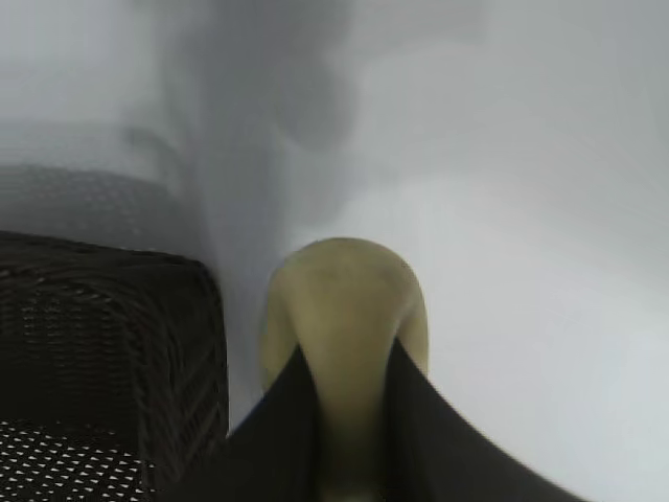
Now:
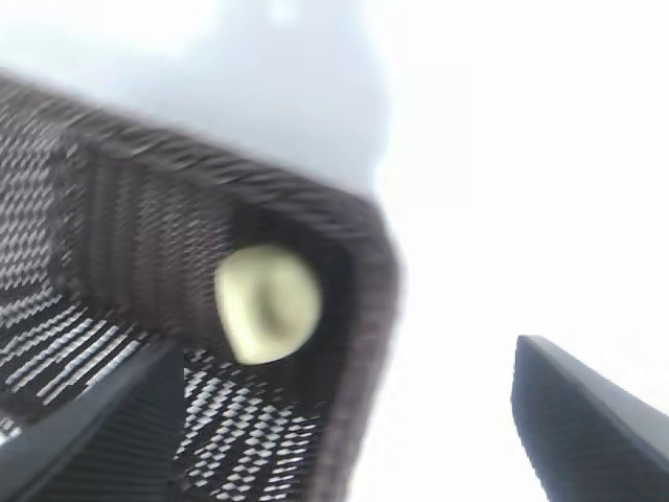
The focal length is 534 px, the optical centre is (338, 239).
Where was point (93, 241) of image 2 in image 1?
out of view
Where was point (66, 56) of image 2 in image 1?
out of view
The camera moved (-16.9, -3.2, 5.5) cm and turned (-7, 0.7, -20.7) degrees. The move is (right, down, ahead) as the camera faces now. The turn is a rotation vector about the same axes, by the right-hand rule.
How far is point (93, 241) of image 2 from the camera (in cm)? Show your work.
Match in image 1: out of view, so can't triangulate
Depth: about 33.5 cm
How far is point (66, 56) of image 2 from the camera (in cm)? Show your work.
Match in image 1: out of view, so can't triangulate
Depth: about 32.8 cm
